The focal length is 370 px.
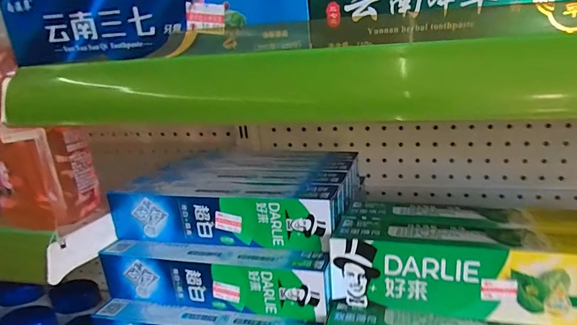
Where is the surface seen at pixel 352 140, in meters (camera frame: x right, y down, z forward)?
(0.100, -0.032, 0.567)

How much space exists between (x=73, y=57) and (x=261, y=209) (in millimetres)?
157

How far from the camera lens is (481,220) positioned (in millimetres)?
279

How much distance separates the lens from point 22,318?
413 mm

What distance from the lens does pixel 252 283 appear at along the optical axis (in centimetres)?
28.8

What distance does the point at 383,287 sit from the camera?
0.875 feet

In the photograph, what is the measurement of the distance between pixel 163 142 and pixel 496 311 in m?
0.58

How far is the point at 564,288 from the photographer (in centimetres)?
22.1

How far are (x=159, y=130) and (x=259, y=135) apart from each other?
7.28 inches

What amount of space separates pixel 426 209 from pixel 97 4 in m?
0.28

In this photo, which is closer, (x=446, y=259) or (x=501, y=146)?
(x=446, y=259)

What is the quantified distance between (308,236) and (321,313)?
60 mm

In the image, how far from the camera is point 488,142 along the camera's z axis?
0.51 m

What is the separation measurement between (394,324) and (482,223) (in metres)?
0.10

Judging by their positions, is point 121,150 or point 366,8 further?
point 121,150

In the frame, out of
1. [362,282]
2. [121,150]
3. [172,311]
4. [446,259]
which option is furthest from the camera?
[121,150]

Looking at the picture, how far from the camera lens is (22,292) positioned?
19.31 inches

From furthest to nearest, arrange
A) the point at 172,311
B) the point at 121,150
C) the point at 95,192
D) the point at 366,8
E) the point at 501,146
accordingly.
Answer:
the point at 121,150 > the point at 501,146 > the point at 95,192 > the point at 172,311 > the point at 366,8

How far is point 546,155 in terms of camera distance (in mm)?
484

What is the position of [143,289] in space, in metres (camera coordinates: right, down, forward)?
(-0.123, 0.110, 0.330)

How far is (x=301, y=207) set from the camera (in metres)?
0.29

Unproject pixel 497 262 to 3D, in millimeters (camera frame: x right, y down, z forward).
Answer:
(143, 68, 234)

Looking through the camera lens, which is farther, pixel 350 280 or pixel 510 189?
pixel 510 189
